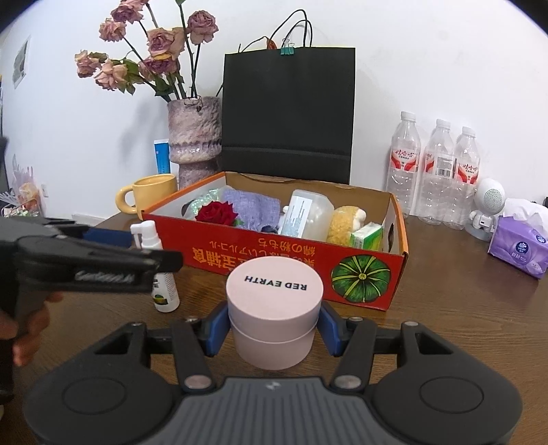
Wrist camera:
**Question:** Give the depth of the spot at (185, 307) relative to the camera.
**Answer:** 10.1 in.

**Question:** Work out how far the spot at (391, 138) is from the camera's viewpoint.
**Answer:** 18.9 in.

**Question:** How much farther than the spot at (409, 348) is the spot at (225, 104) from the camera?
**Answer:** 14.7 in.

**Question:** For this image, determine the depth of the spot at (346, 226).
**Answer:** 12.7 in.

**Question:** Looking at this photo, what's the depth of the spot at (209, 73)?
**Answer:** 20.7 in.

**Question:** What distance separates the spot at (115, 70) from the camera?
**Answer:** 13.7 in.

